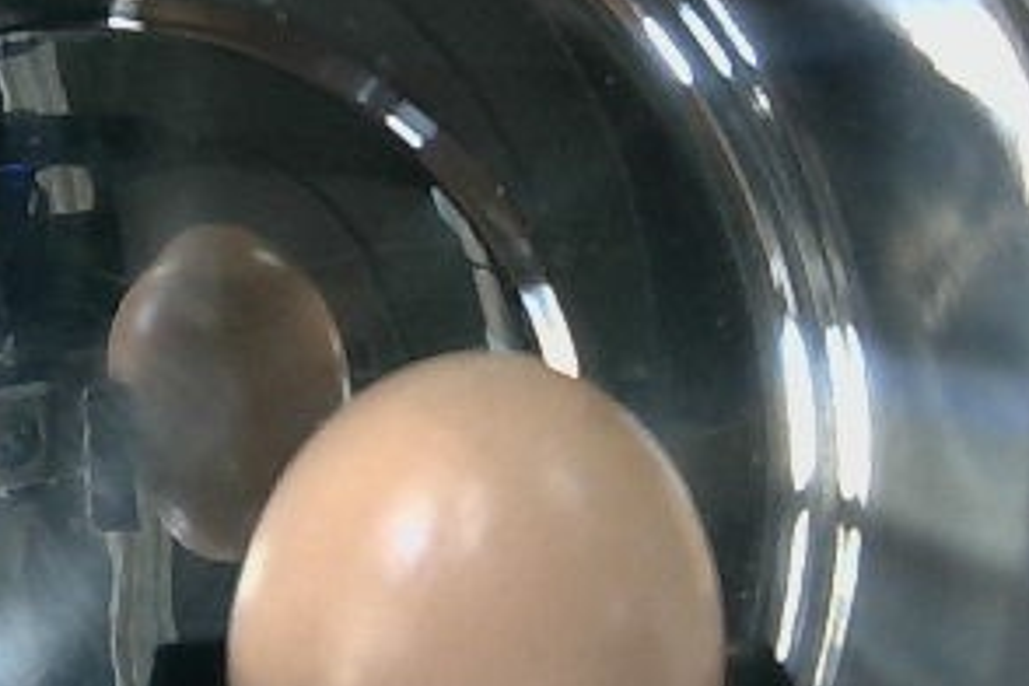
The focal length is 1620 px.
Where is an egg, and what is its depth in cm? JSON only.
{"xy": [477, 607], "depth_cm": 12.6}
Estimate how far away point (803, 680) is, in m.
0.20
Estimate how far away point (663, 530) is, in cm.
13.3
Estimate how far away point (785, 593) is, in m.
0.20
